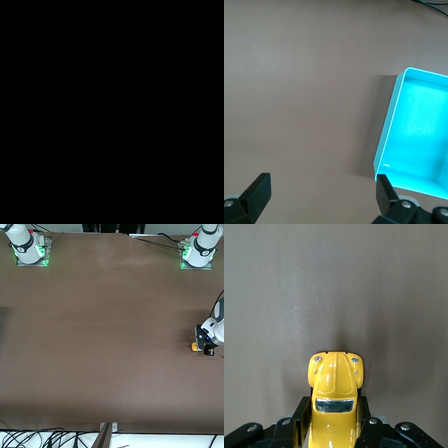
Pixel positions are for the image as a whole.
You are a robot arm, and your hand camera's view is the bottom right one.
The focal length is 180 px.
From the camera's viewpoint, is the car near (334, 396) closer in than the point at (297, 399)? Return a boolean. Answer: true
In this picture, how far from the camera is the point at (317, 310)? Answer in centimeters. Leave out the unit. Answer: 16.0
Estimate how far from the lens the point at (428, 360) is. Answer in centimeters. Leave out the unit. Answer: 16.0
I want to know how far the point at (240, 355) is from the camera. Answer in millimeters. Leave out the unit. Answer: 168
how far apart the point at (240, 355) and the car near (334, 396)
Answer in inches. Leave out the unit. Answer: 3.8
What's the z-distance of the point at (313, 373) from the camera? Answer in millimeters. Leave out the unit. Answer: 149
